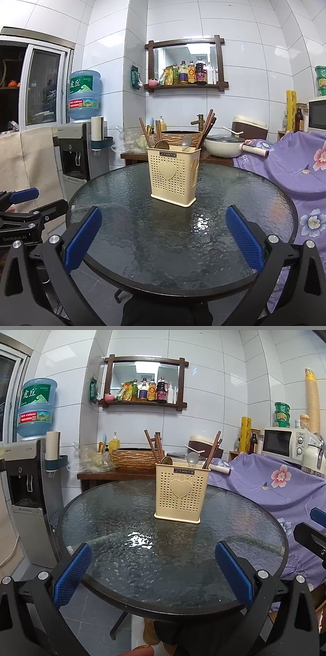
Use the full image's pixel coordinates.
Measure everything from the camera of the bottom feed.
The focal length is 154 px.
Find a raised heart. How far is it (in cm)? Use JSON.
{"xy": [181, 493], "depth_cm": 40.0}
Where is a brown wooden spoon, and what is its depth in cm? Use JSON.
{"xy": [166, 461], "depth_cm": 42.1}
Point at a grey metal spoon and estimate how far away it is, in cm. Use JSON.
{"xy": [193, 459], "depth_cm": 42.3}
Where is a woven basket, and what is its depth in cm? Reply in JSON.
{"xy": [137, 458], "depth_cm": 94.5}
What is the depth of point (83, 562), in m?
0.10
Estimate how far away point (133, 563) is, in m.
0.28
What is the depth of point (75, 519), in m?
0.41
